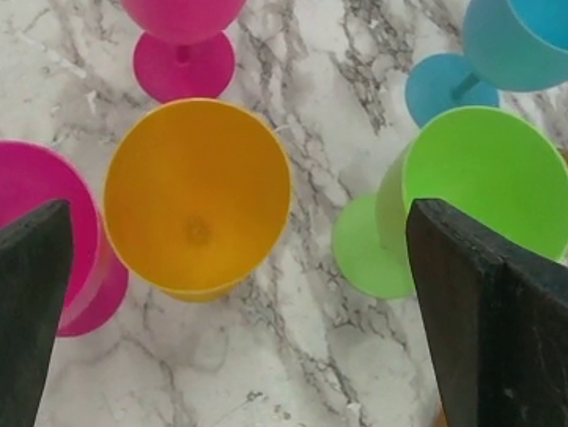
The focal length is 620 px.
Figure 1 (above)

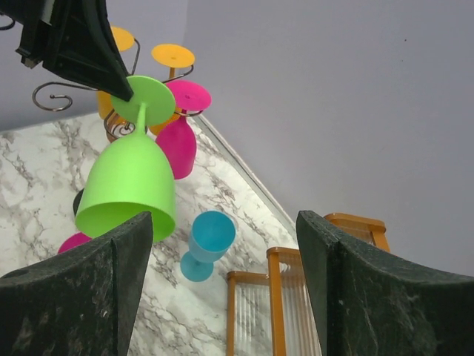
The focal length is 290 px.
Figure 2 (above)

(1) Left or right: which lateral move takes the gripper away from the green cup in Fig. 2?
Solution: right
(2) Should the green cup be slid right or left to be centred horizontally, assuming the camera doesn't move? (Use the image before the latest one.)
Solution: left
